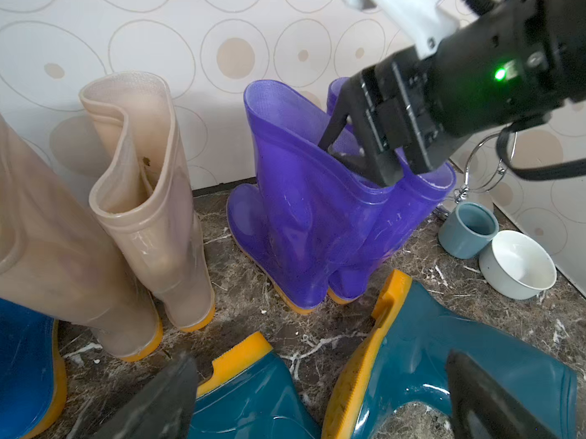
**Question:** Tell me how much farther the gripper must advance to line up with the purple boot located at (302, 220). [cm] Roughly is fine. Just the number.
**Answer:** 19

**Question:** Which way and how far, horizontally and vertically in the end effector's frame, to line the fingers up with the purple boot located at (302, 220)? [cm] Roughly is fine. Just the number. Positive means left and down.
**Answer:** (2, 5)

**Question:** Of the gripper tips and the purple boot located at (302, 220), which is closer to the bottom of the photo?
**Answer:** the gripper tips

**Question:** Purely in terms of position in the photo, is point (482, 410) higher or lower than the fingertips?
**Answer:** lower

